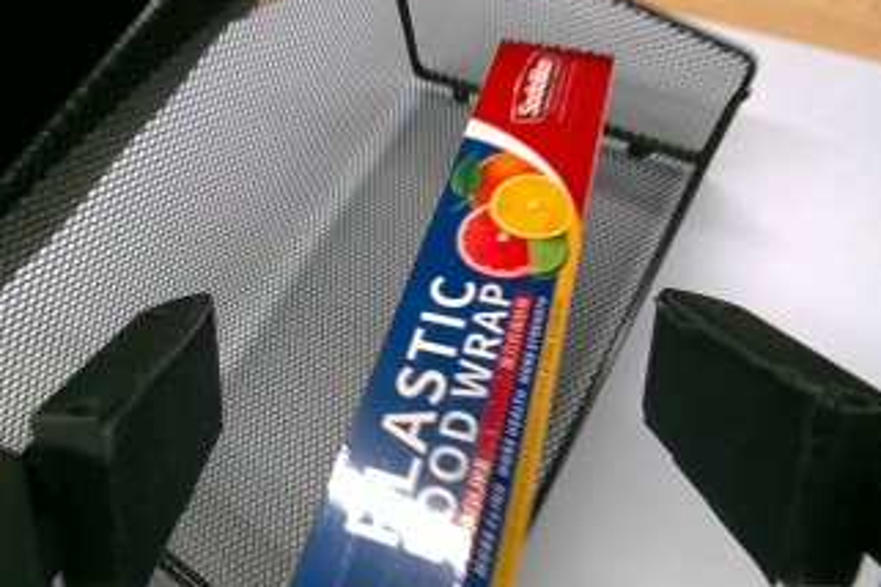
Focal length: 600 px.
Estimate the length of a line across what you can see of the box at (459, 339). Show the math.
Real size ≈ 4.9 cm
Endpoints: (396, 316), (553, 375)
Size in pixels = √((553 - 396)² + (375 - 316)²) = 168 px
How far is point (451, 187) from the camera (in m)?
0.22
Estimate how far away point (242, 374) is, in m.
0.31
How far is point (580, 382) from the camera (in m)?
0.27
